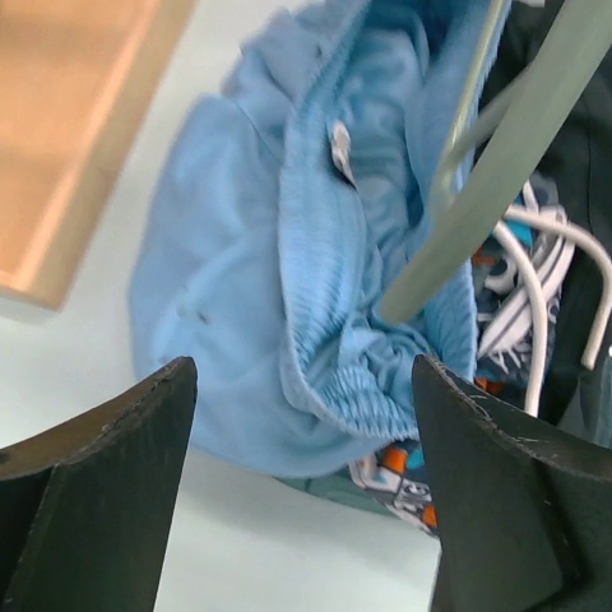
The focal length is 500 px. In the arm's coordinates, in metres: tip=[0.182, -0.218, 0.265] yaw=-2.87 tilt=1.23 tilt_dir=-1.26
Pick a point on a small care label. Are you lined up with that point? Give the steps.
Small care label: pixel (341, 152)
Going straight down, the gripper lands at: (321, 401)
Gap right in the image ~ 0.011 m
Gap up in the image ~ 0.143 m
Image right, in the arm's axes = (cos(yaw), sin(yaw)) = (cos(-2.87), sin(-2.87)) = (-0.963, -0.268)
Image up, in the arm's axes = (-sin(yaw), cos(yaw)) = (0.268, -0.963)
Move = gap right * image right + gap up * image up = 0.011 * (-0.963, -0.268) + 0.143 * (0.268, -0.963) = (0.028, -0.141) m
Goal = tip + move = (0.182, -0.218) + (0.028, -0.141) = (0.210, -0.359) m
Length of the move = sqrt(0.028**2 + (-0.141)**2) = 0.144 m
Lined up (within 0.02 m)? 0.144 >= 0.02, so no
